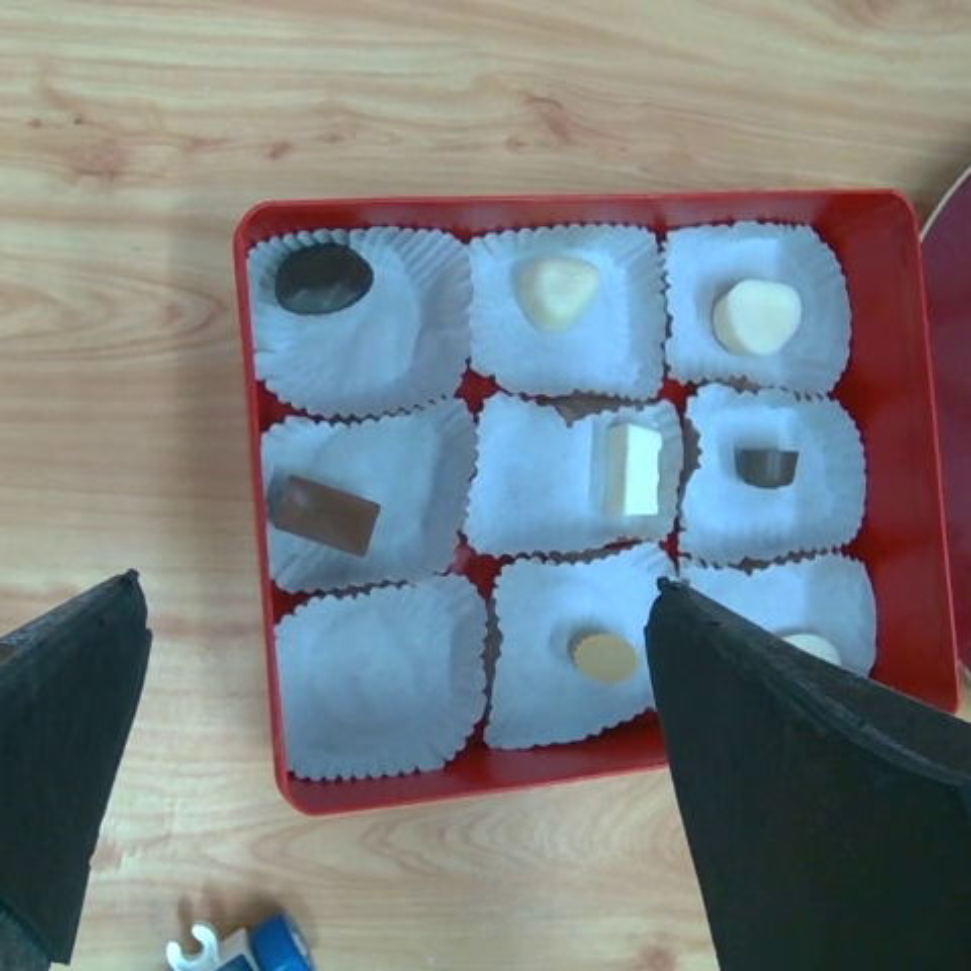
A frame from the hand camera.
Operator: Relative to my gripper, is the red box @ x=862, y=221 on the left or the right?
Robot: right
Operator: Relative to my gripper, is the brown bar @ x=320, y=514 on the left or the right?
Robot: left
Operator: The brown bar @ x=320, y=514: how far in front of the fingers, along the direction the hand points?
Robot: 0.118 m
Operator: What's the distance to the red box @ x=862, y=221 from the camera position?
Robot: 0.340 m
